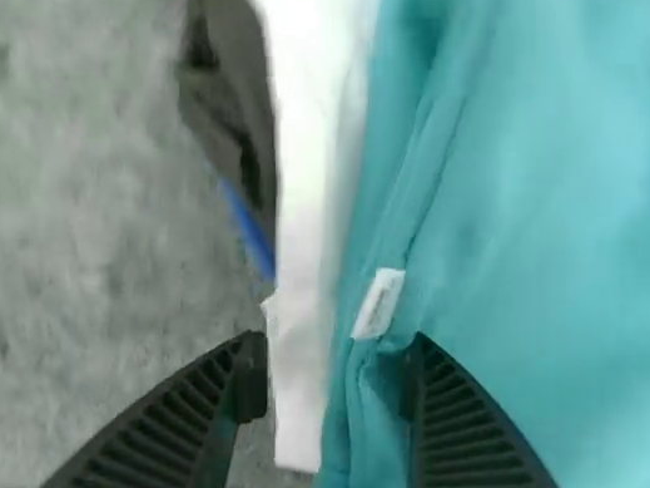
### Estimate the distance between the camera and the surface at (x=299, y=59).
Somewhere near 13.0 centimetres.

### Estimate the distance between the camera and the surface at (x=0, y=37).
Somewhere near 18.7 centimetres.

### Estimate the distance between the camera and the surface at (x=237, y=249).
Somewhere near 19.7 centimetres.

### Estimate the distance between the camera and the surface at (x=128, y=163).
Somewhere near 19.2 centimetres.

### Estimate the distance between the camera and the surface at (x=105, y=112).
Somewhere near 19.1 centimetres.

